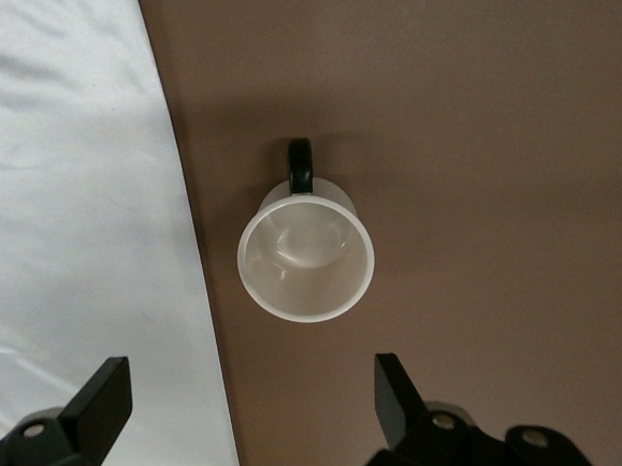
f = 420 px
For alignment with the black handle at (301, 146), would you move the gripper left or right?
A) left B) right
B
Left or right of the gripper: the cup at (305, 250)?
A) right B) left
A
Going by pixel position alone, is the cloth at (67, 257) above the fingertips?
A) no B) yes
B
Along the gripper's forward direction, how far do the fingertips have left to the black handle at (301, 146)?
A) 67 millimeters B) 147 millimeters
B
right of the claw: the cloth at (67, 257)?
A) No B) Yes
A
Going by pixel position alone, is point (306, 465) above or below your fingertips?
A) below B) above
A
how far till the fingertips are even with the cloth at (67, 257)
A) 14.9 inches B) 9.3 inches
B
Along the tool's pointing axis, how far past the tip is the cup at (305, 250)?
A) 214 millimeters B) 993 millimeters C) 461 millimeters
A
